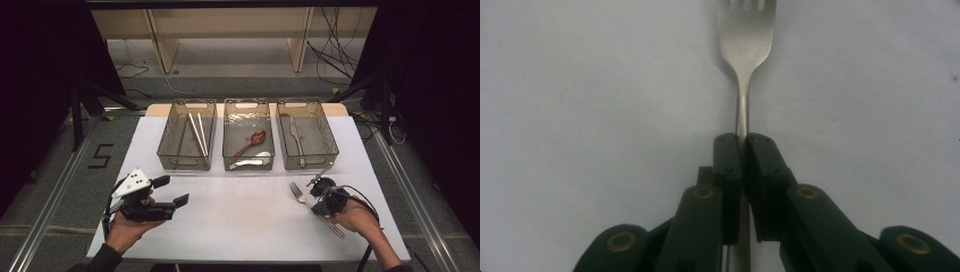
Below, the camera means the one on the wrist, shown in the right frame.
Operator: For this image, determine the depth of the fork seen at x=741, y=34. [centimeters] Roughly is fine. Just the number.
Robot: 9
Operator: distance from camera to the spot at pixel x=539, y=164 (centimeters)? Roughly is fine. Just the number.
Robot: 12
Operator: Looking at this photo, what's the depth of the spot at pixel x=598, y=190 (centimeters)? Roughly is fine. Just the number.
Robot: 12
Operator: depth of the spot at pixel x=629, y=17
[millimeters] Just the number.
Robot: 115
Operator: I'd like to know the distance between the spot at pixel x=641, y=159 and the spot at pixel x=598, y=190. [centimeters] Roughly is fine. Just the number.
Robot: 3
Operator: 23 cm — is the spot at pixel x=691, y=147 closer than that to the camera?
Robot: yes
